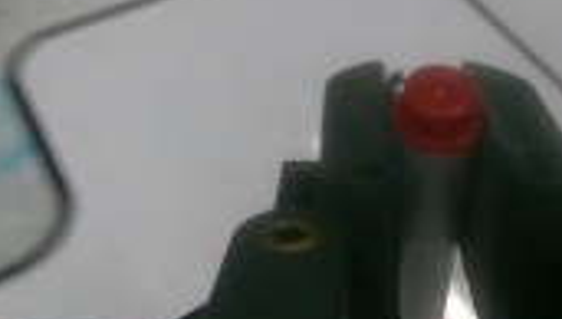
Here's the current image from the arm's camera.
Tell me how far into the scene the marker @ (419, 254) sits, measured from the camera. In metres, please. The camera sees the marker @ (419, 254) at a depth of 0.097 metres.
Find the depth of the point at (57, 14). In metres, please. In camera coordinates, the point at (57, 14) has a depth of 0.261 metres.
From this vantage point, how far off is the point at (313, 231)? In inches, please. From the lens, the point at (313, 231) is about 2.9 inches away.
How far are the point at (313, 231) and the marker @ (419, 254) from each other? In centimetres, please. The 3D distance between the point at (313, 231) and the marker @ (419, 254) comes to 2.9 centimetres.
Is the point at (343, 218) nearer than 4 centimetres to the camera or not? Nope.
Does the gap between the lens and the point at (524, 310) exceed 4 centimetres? Yep.
